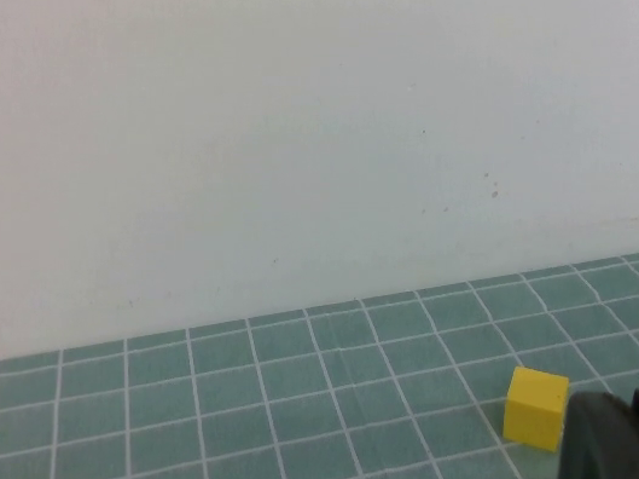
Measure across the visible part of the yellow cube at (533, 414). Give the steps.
Real size: about 5.3 cm
Edge pixels: (527, 445), (542, 372)
Apparent size = sqrt((542 - 527)^2 + (445 - 372)^2) = 75 px
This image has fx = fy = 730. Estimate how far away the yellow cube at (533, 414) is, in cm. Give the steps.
Depth = focal length * real size / apparent size = 730 * 5.3 / 75 = 51.6 cm
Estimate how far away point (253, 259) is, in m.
0.646
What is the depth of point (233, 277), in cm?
65.1
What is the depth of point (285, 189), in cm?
61.6
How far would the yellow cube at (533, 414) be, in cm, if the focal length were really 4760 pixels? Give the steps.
Depth = focal length * real size / apparent size = 4760 * 5.3 / 75 = 336.4 cm
